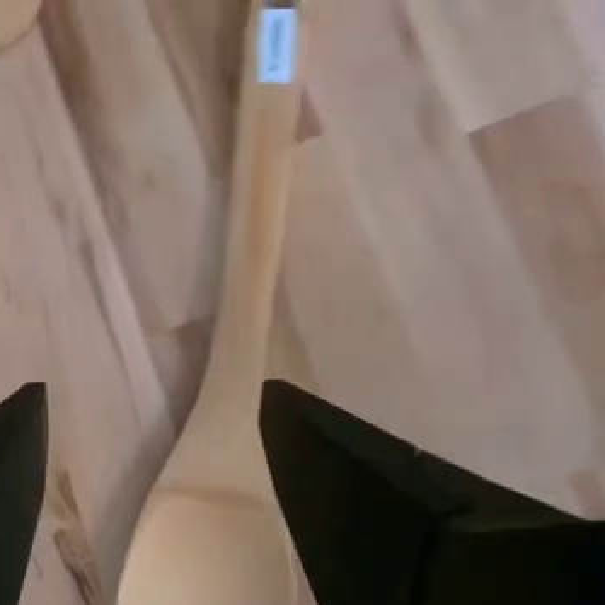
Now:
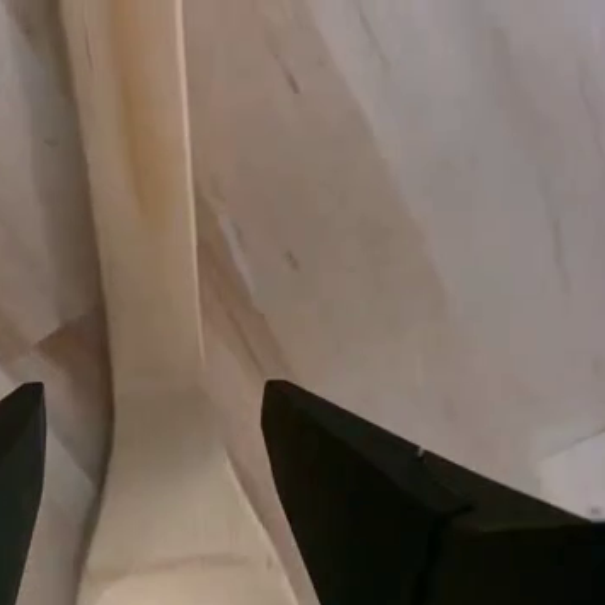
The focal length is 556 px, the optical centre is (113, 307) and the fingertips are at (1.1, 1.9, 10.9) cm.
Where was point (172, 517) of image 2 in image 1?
[220, 465]
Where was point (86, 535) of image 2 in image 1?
[159, 466]
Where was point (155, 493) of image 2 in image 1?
[213, 445]
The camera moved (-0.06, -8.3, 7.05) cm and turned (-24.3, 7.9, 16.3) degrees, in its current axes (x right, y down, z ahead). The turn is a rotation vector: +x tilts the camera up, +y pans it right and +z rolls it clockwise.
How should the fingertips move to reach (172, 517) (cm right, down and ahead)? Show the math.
In image 1: (220, 465)
Lens distortion: small
Without the rotation = (220, 465) rotated by (24.3, -7.9, -16.3) degrees = (146, 202)
Disparity in y = 202 − 517 = -315 px
Pixels from centre = 202 − 307 = -105 px
Depth = (focal length × move down − pixels from centre × move ahead) ÷ disparity = (556 × (-8.3) − (-105) × 7.05) ÷ (-315) = (-4614.8 − (-740.25)) ÷ (-315) = -3874.55 ÷ (-315) = 12.3 cm
Right of the camera = (x − centre x) × depth ÷ focal length = (172 − 113) × 12.3 ÷ 556 = 1.3 cm
Down from the camera = (y − centre y) × depth ÷ focal length = (517 − 307) × 12.3 ÷ 556 = 4.6 cm
From the fingertips = (right, down, depth) − fingertips = (1.3, 4.6, 12.3) − (1.1, 1.9, 10.9) = (0.2, 2.7, 1.4) cm
Between the fingers? no
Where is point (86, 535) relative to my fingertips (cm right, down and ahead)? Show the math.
In image 1: (159, 466)
Lens distortion: small
Without the rotation = (159, 466) rotated by (24.3, -7.9, -16.3) degrees = (90, 220)
Disparity in y = 220 − 535 = -315 px
Pixels from centre = 220 − 307 = -87 px
Depth = (focal length × move down − pixels from centre × move ahead) ÷ disparity = (556 × (-8.3) − (-87) × 7.05) ÷ (-315) = (-4614.8 − (-613.35)) ÷ (-315) = -4001.45 ÷ (-315) = 12.7 cm
Right of the camera = (x − centre x) × depth ÷ focal length = (86 − 113) × 12.7 ÷ 556 = -0.6 cm
Down from the camera = (y − centre y) × depth ÷ focal length = (535 − 307) × 12.7 ÷ 556 = 5.2 cm
From the fingertips = (right, down, depth) − fingertips = (-0.6, 5.2, 12.7) − (1.1, 1.9, 10.9) = (-1.7, 3.3, 1.8) cm
Between the fingers? no
